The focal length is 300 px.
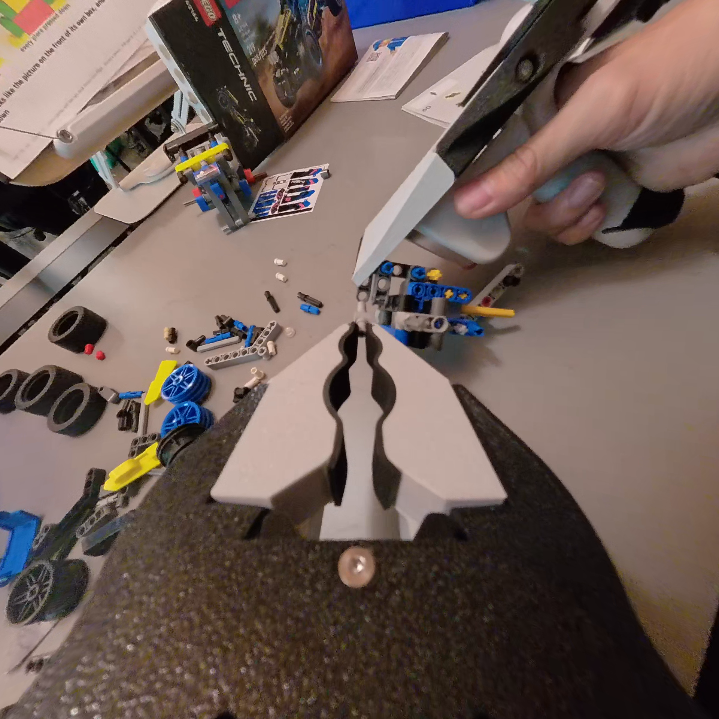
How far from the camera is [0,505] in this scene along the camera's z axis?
0.779ft

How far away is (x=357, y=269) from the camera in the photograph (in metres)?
0.153

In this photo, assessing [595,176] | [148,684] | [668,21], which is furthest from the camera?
[595,176]

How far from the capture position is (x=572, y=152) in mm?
122

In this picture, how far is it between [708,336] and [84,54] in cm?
56.2

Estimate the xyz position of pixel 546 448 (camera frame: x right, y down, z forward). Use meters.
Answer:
(0.090, 0.043, 0.146)

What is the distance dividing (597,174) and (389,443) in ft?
0.532

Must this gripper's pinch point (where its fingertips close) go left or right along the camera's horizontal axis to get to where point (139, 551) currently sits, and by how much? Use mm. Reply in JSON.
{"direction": "left", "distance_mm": 40}

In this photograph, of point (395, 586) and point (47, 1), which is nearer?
point (395, 586)

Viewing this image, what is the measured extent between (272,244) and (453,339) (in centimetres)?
20.4

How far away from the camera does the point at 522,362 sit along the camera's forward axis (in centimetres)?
16.8

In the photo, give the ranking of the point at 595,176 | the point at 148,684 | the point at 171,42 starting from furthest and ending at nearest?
the point at 171,42 > the point at 595,176 > the point at 148,684

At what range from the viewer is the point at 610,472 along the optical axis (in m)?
0.134

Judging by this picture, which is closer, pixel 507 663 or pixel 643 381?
pixel 507 663

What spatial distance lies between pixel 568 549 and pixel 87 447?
1.034 ft

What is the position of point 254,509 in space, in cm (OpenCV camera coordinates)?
(-2.2, 3.1, 6.2)

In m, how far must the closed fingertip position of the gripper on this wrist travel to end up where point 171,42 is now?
0.338

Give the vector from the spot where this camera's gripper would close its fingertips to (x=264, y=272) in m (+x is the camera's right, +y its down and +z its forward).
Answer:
(-0.087, -0.066, 0.124)

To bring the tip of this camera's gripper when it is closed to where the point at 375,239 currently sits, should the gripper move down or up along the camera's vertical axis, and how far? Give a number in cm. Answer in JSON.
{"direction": "up", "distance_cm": 4.3}

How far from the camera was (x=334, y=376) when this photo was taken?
100mm

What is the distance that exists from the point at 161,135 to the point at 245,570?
2.283 m

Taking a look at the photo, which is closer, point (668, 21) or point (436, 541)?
point (436, 541)

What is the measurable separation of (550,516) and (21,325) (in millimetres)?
557

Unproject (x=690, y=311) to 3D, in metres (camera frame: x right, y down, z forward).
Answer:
(0.169, -0.025, 0.154)

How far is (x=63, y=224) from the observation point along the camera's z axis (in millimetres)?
1474

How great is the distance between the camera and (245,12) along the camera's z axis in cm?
30.1

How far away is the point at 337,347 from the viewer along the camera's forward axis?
0.376 feet
